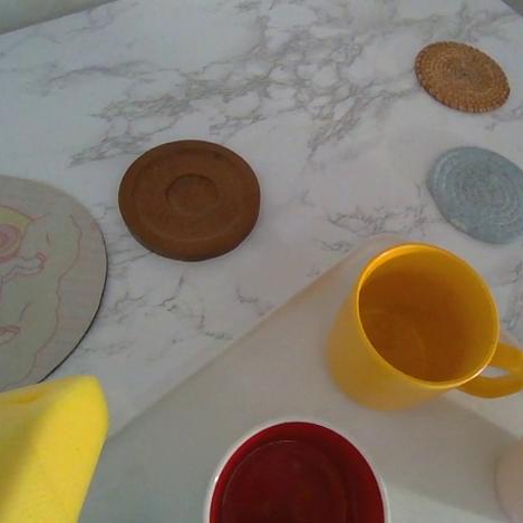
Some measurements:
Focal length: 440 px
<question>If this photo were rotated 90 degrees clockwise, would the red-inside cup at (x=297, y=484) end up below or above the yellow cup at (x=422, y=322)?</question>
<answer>above</answer>
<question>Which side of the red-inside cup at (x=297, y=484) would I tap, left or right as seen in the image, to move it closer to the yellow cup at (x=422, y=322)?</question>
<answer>left</answer>
